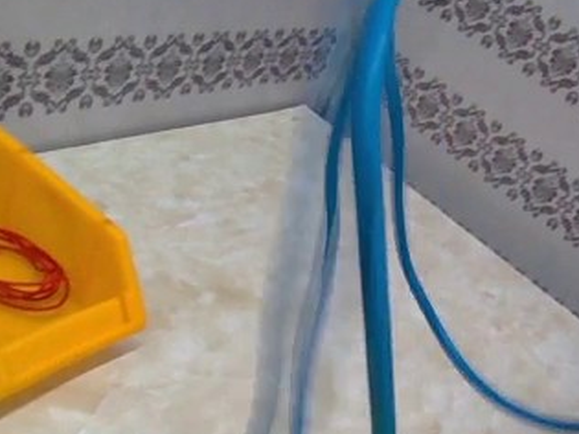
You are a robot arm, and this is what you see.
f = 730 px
How far into the scene is the surface at column 125, row 372, counting from the camera? Roughly is fine.
About 0.51 metres.

I need to know: is the surface at column 24, row 21 over 1 metre from the camera?
No.

What is the distance between the camera and the surface at column 489, row 276? Roughly is fine.
About 0.76 metres.

Are the camera and the surface at column 114, row 46 separated by more than 1 metre?
No.

Give me the depth of the surface at column 420, row 206. Roughly is fine.
About 0.83 metres.

the depth at the surface at column 238, row 102? Roughly is fine.
About 0.85 metres.

